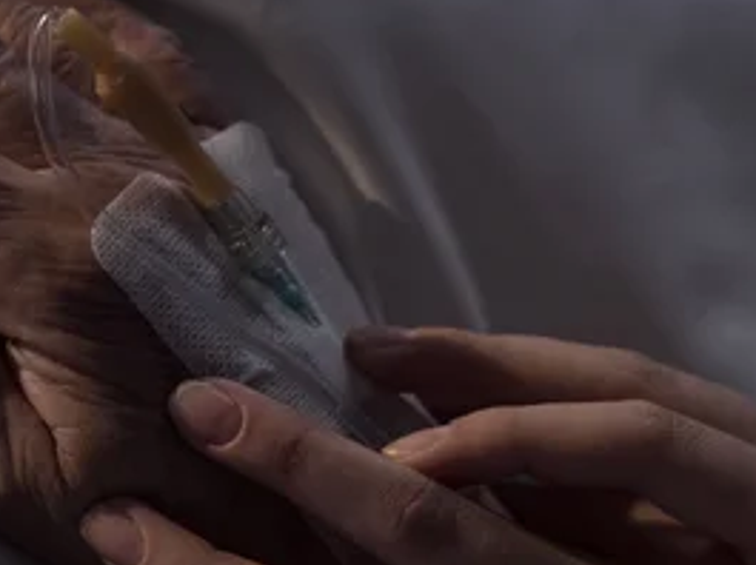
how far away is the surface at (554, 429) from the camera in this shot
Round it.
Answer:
approx. 57 centimeters
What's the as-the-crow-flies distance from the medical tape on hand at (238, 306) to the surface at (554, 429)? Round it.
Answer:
approx. 7 centimeters
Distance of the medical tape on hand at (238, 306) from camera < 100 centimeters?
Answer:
yes
